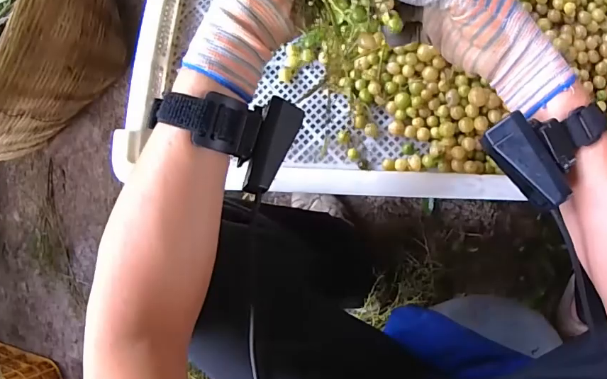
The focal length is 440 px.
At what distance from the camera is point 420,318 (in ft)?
1.748

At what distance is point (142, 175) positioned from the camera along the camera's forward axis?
263 mm

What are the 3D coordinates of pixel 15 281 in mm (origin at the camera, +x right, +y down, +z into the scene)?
(-766, 237, 945)

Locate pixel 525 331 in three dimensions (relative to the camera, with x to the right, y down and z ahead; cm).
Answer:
(29.9, 20.1, 52.5)

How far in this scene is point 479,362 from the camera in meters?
0.514

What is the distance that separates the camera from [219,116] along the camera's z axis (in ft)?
0.877

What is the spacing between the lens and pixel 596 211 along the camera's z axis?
0.841ft

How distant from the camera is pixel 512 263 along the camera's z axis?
27.90 inches

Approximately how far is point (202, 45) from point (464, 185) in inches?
10.87

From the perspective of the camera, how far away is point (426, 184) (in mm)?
414

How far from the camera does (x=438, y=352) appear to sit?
51.2 centimetres

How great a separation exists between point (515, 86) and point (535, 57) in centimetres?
2.8

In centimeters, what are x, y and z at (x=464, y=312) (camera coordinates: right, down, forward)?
(21.0, 16.6, 53.7)

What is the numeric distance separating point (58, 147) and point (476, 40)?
96.4 centimetres

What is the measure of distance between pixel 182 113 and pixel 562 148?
249 mm

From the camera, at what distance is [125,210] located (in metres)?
0.258
